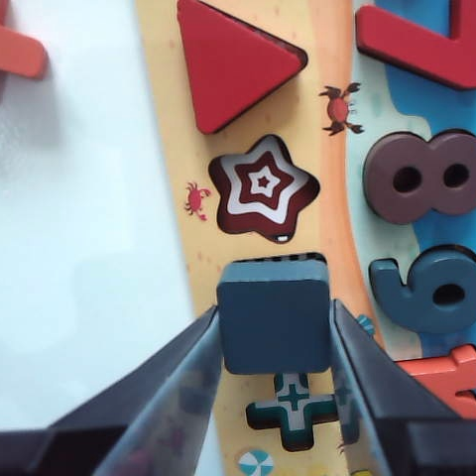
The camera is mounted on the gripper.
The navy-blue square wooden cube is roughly 2.7 cm across.
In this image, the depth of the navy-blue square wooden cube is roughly 11.2 cm.
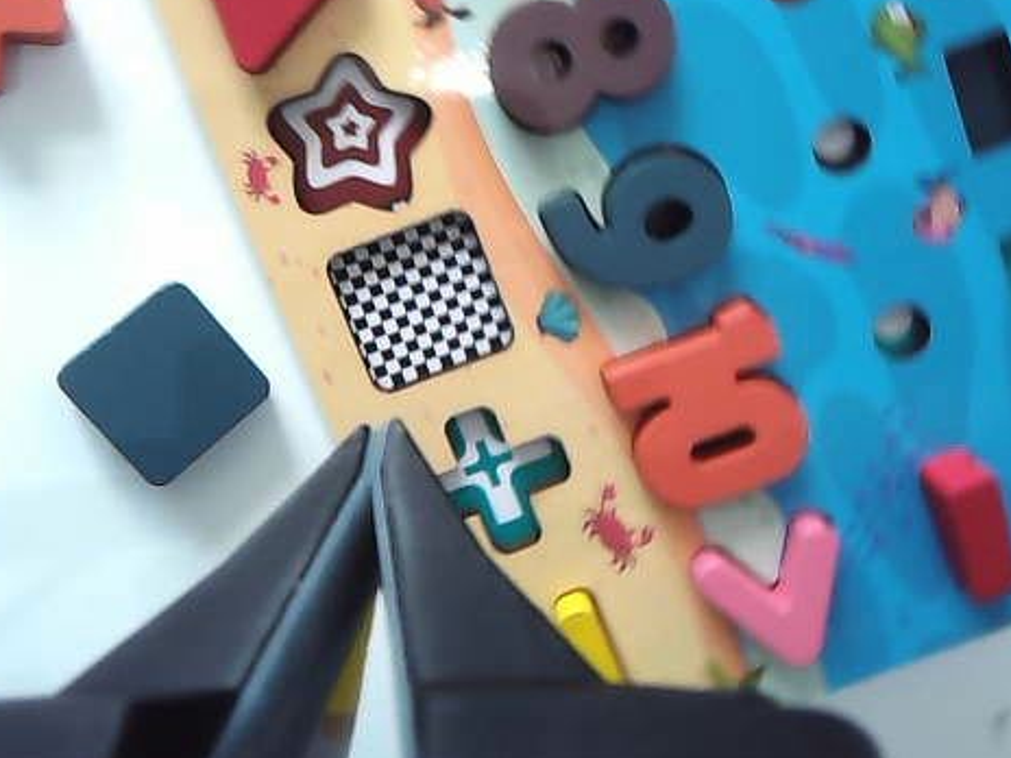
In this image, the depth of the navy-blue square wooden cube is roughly 21.0 cm.
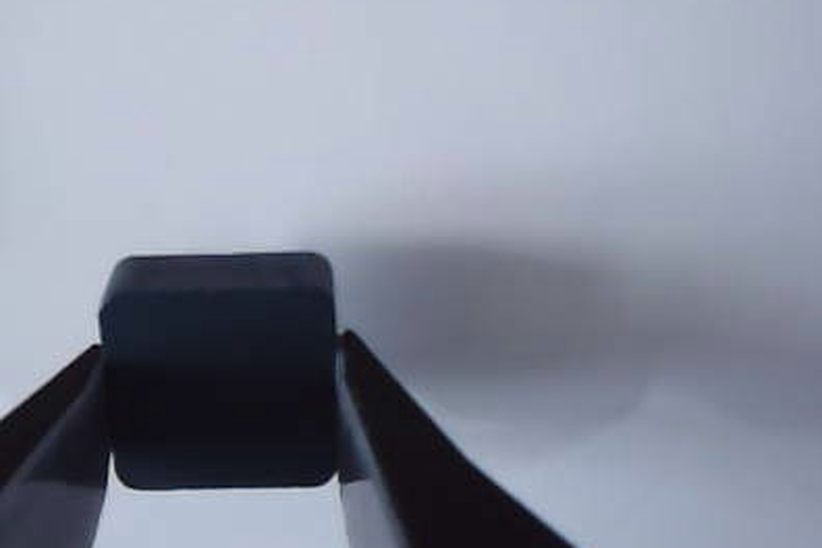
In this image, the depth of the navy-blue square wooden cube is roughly 11.3 cm.
